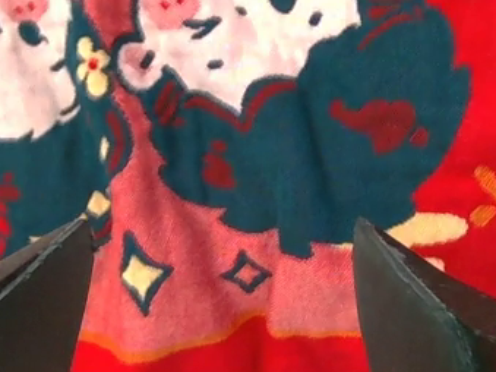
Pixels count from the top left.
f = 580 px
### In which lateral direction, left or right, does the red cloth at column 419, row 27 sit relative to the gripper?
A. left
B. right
B

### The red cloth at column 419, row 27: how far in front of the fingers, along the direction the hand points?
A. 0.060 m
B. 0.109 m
B

